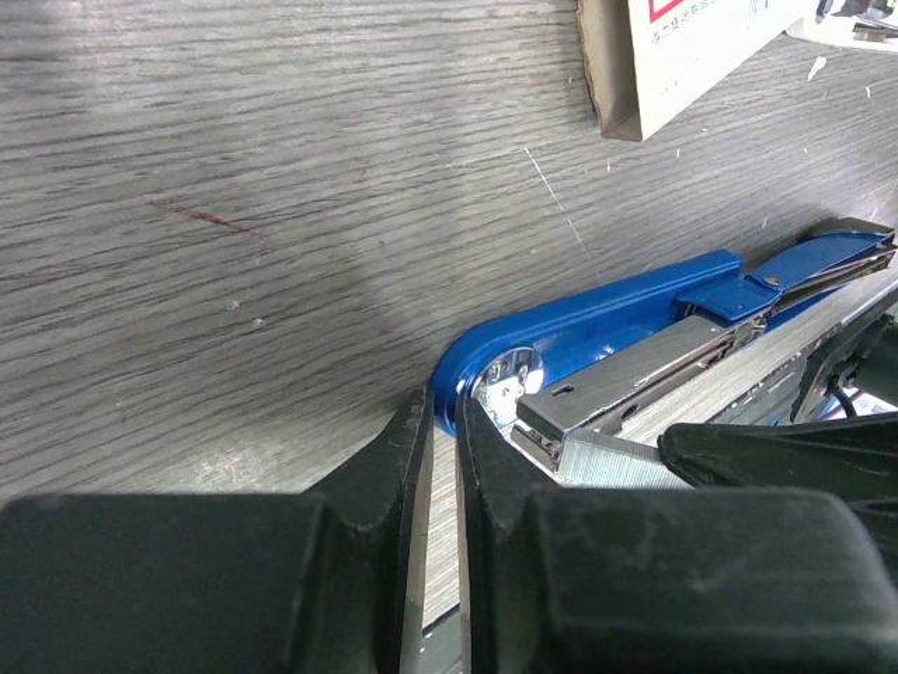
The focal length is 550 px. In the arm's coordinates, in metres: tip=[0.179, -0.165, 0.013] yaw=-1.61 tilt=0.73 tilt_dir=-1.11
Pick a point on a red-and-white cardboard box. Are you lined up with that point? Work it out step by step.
Red-and-white cardboard box: at (653, 52)
Going straight down, the gripper lands at: (441, 401)
Offset right in the image: about 0.046 m
Offset up in the image: about 0.084 m
Image right, in the arm's axes = (cos(yaw), sin(yaw)) = (cos(-1.61), sin(-1.61)) = (-0.039, -0.999)
Image up, in the arm's axes = (-sin(yaw), cos(yaw)) = (0.999, -0.039)
Move = offset right * image right + offset up * image up = 0.046 * (-0.039, -0.999) + 0.084 * (0.999, -0.039) = (0.082, -0.049) m
Target = tip + move = (0.179, -0.165) + (0.082, -0.049) = (0.261, -0.214) m
Length of the move = sqrt(0.082^2 + (-0.049)^2) = 0.096 m
Lined up (within 0.02 m)? 0.096 >= 0.02, so no
